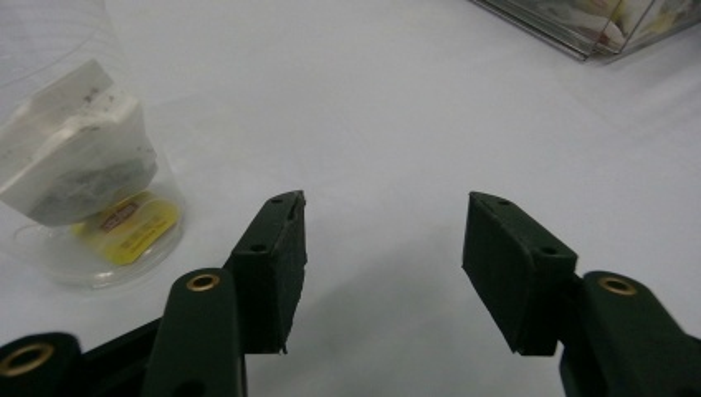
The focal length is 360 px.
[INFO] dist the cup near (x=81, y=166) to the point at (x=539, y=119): 19 cm
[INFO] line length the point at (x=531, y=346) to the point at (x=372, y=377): 5 cm
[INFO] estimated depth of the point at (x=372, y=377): 10 cm
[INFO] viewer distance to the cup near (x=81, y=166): 10 cm
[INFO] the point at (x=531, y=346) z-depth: 7 cm
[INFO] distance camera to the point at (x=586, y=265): 13 cm
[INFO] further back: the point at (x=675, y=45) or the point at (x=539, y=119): The point at (x=675, y=45)
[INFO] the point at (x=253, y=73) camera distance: 20 cm
